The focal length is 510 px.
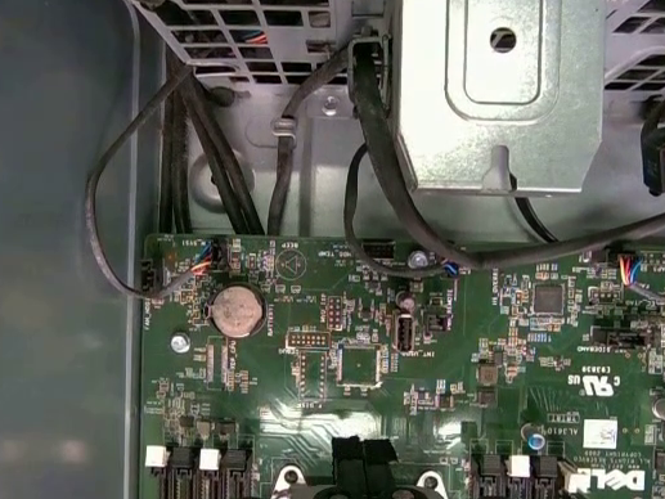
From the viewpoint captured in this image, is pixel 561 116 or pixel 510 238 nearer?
pixel 561 116

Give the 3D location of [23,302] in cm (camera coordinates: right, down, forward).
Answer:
(-8.3, 1.4, 13.5)

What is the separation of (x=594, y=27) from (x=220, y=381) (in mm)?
172

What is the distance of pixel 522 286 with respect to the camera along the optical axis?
0.659ft

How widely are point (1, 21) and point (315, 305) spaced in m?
0.134

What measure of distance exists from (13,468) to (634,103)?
0.848ft

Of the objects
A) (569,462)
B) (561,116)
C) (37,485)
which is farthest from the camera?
(569,462)

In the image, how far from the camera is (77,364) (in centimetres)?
16.4

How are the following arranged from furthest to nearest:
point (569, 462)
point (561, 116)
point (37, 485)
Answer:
point (569, 462)
point (37, 485)
point (561, 116)

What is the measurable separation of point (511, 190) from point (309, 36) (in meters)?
0.086

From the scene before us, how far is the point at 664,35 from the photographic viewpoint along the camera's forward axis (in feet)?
0.511

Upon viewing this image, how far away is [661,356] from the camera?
0.651 feet

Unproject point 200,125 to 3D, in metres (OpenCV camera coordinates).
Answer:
(-0.055, -0.051, 0.212)

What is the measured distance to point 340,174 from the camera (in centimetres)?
21.8

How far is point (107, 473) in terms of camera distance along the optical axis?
184 millimetres

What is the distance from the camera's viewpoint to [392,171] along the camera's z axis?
0.428 ft

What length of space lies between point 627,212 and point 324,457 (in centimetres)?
16.1

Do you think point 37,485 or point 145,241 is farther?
point 145,241

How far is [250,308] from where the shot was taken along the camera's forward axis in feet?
0.649

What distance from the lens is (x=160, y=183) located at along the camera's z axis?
0.219 m

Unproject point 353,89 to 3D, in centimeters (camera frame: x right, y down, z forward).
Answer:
(0.6, -4.4, 13.9)

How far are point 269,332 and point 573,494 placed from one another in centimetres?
12.8

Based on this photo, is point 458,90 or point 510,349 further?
point 510,349
